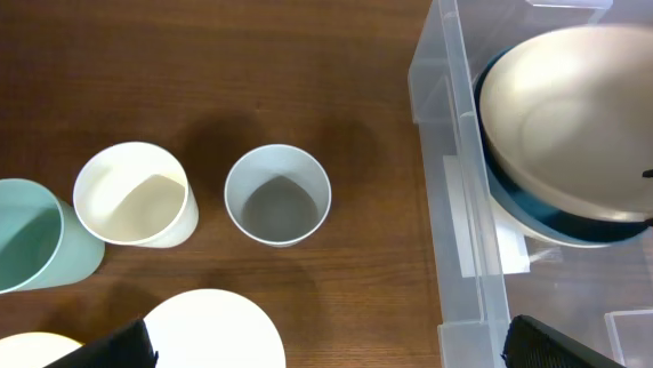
Input: If a robot mixed up left and right and fetched what it thought was the right one of the green cup at pixel (33, 250) and the whitish cup at pixel (135, 206) in this image, which would it bring, the whitish cup at pixel (135, 206) or the green cup at pixel (33, 250)?
Output: The green cup
Input: If the arm is centered on the green cup at pixel (33, 250) and needs to be centered on the whitish cup at pixel (135, 206), does it move left or right in the camera view?
Output: Right
